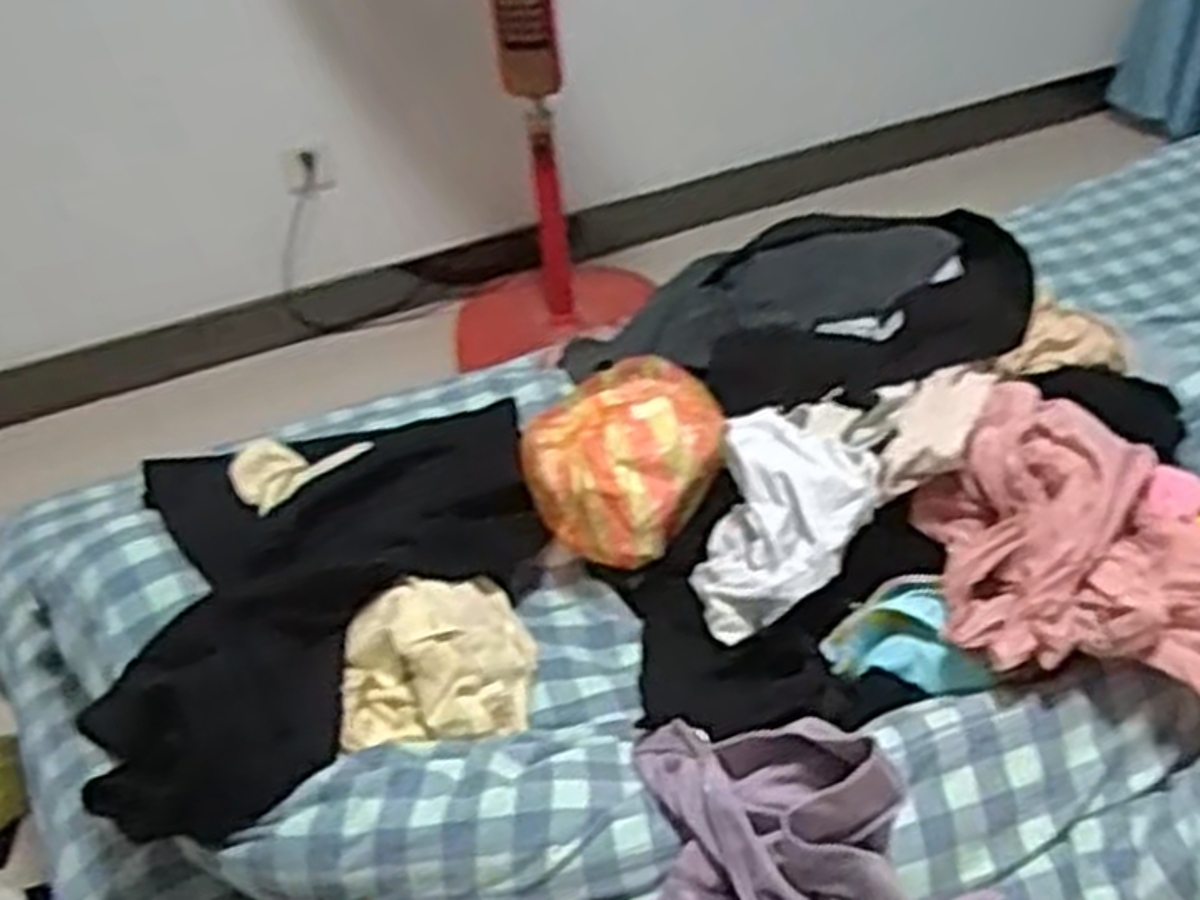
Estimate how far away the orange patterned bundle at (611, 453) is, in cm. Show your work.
Edge pixels: (624, 360), (624, 573)
Physical span ~ 20.0 cm
Span in pixels = 573 - 360 = 213 px
Focal length ~ 1290 px
Depth = focal length * physical span / span in pixels = 1290 * 20.0 / 213 = 121.1 cm
